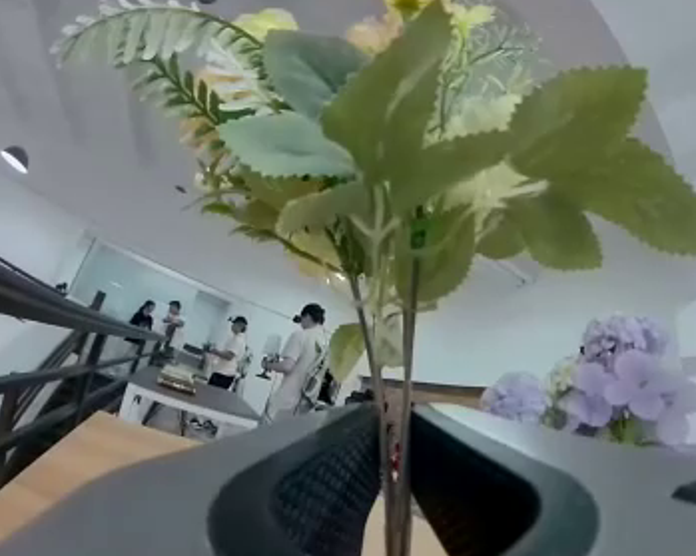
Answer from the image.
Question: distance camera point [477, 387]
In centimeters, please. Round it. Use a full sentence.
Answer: The range from the camera to point [477, 387] is 363 cm.

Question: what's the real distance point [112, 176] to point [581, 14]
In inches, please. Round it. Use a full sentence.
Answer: In the real scene, point [112, 176] and point [581, 14] are separated by 265 in, point to point.

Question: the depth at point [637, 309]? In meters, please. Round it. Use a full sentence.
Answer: Point [637, 309] lies at roughly 2.25 m from the camera.

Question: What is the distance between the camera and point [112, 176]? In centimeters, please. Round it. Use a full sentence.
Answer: Point [112, 176] sits 480 cm from the camera.

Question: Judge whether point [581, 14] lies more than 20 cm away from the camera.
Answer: yes

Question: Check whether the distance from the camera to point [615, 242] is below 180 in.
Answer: yes

